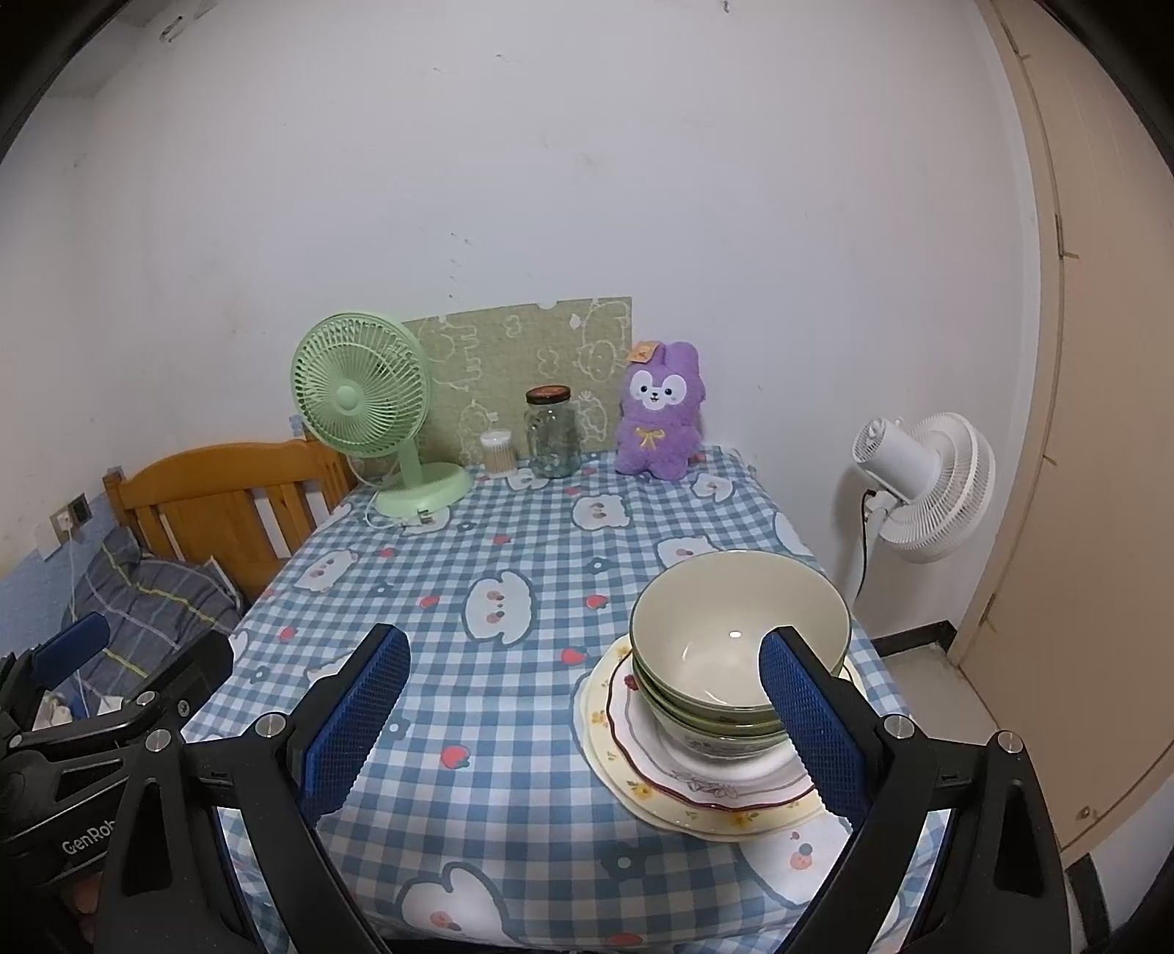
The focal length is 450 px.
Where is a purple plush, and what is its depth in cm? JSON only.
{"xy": [662, 395], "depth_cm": 67.3}
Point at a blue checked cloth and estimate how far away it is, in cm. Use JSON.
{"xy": [475, 826], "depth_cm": 24.6}
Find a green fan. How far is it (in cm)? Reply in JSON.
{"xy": [356, 376], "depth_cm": 51.6}
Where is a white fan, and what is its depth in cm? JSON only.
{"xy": [935, 468], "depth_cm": 60.6}
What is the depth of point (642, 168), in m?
0.584
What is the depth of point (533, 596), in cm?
47.5
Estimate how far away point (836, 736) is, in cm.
6.8
